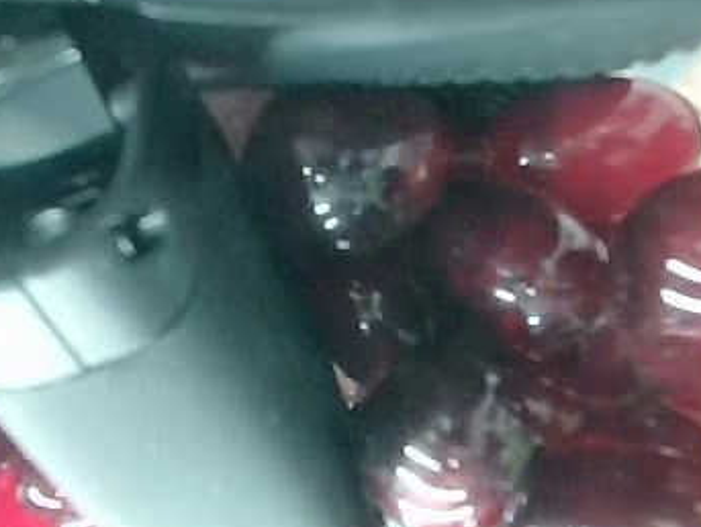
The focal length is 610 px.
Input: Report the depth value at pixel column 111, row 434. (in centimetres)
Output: about 8.0 centimetres
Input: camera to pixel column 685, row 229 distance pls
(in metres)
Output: about 0.090 metres
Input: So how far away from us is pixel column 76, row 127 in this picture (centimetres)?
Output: about 6.9 centimetres
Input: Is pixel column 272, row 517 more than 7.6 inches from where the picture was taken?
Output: no
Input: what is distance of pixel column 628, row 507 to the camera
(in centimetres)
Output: about 9.1 centimetres
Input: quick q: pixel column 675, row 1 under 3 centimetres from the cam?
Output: no
